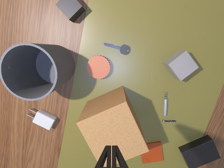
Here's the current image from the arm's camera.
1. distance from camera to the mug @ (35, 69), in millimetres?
Around 308 mm.
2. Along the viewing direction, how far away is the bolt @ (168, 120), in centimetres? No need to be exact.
Around 33 cm.
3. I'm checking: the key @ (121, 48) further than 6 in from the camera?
Yes.
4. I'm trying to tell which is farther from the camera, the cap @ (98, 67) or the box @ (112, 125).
The cap.
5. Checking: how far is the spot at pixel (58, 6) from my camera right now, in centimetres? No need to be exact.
Around 26 cm.
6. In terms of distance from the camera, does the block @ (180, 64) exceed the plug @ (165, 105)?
No.
